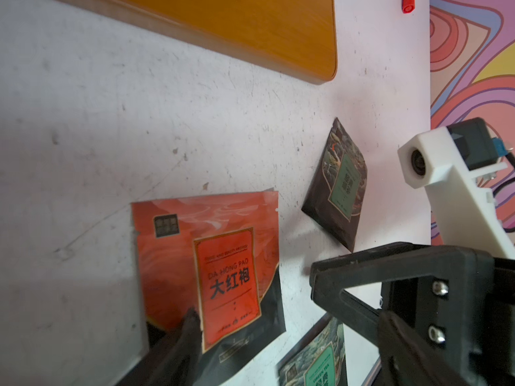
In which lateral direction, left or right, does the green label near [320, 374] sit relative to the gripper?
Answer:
My answer: right.
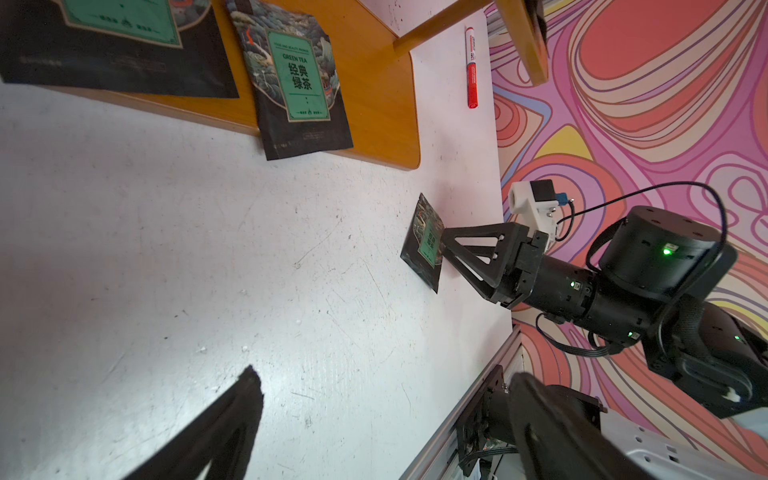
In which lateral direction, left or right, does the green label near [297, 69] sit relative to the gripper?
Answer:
My answer: left.
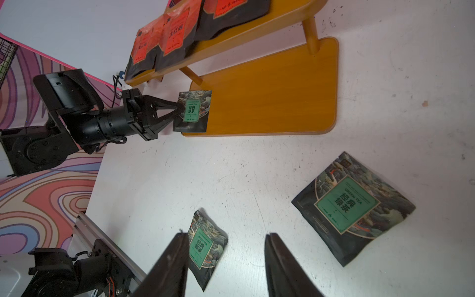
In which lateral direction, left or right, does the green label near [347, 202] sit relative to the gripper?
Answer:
My answer: right.
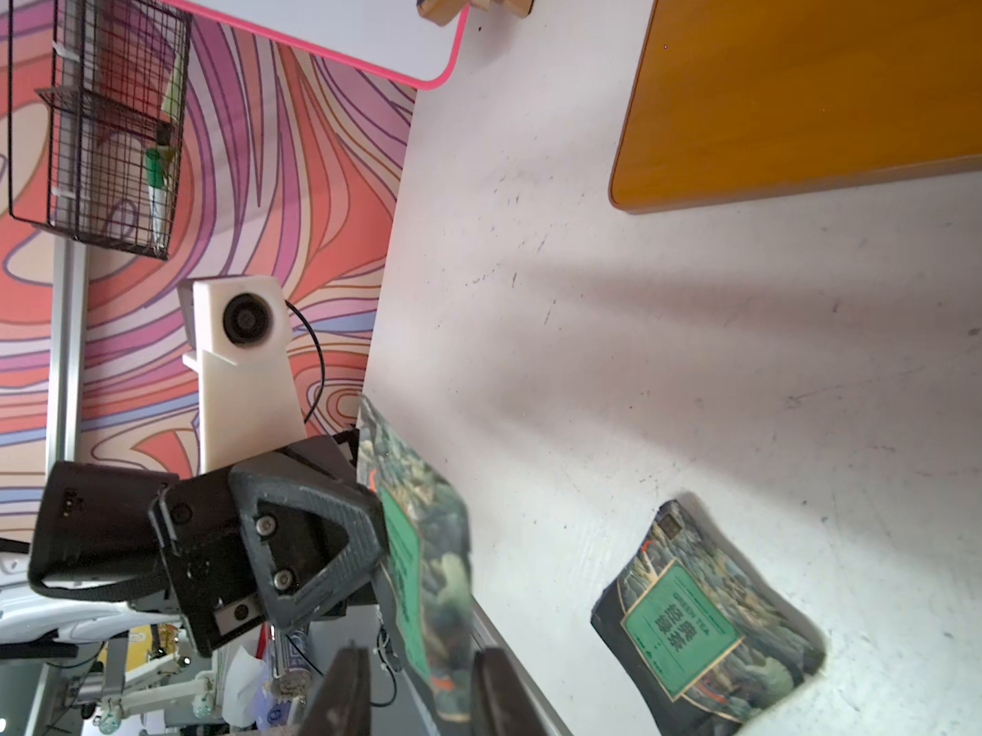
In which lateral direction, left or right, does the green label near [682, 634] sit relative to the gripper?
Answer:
My answer: right.
